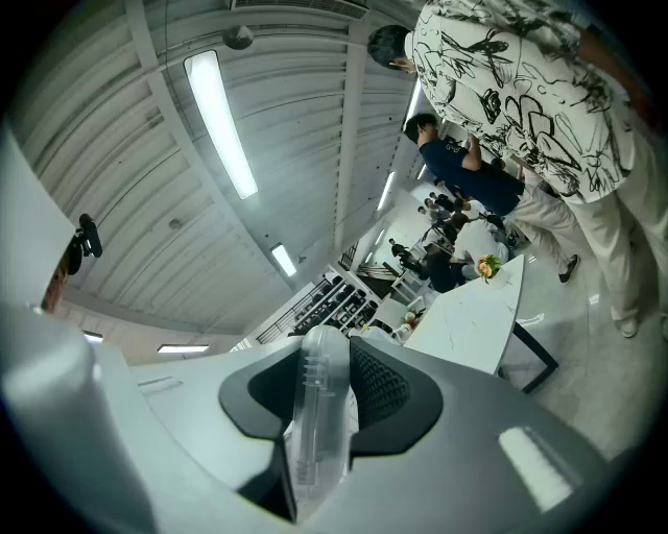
Camera-to-point at (396, 143) range?
A) 1.1 m B) 3.1 m C) 1.9 m
Answer:
B)
What is the range offset of the point at (327, 155) behind the point at (261, 173)?
A) 0.5 m B) 0.2 m C) 0.3 m
Answer:
A)
Distance of the point at (261, 173) relative to the point at (227, 177)?
A) 0.4 m B) 0.8 m
Answer:
A)
Tell me the distance from the camera to the point at (460, 357).
A) 0.4 m B) 0.3 m
Answer:
A)
